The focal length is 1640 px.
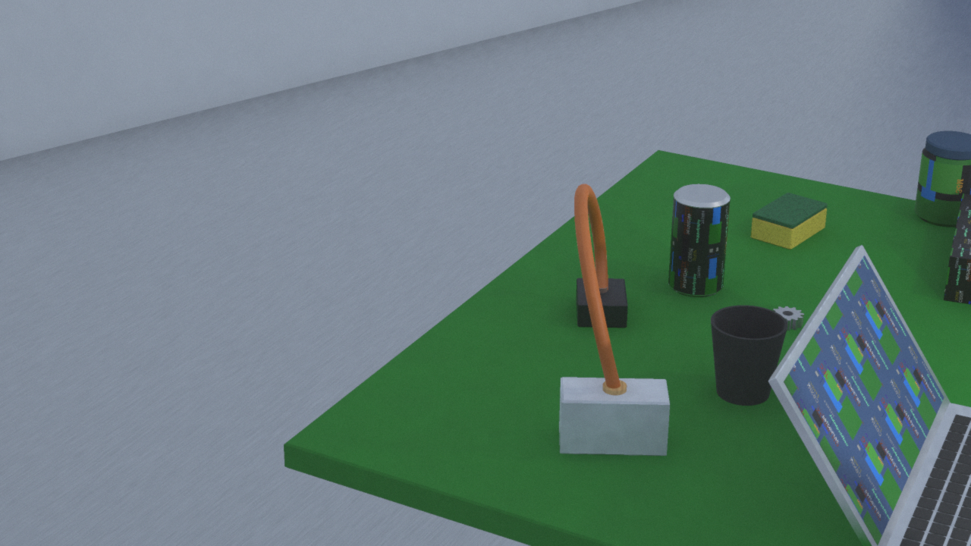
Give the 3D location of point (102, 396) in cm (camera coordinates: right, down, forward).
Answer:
(-78.0, 25.1, 334.1)

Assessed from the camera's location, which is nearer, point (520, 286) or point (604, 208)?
point (520, 286)

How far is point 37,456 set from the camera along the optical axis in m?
3.129

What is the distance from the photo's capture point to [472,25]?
216.30 inches

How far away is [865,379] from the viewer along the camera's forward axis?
1.566 m

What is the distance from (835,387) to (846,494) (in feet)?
0.354

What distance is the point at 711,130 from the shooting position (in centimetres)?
478.1

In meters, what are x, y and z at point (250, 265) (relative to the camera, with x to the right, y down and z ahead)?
(-0.561, -0.019, 3.916)

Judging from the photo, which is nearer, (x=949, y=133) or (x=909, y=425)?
(x=909, y=425)

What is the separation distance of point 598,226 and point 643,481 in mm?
384

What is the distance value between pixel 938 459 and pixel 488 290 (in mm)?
592

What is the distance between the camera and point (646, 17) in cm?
580.6

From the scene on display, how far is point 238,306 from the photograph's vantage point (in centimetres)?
371.4

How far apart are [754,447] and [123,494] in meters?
1.677

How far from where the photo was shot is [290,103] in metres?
4.956

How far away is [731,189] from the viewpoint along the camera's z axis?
225.8cm

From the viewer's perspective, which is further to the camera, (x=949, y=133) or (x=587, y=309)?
(x=949, y=133)
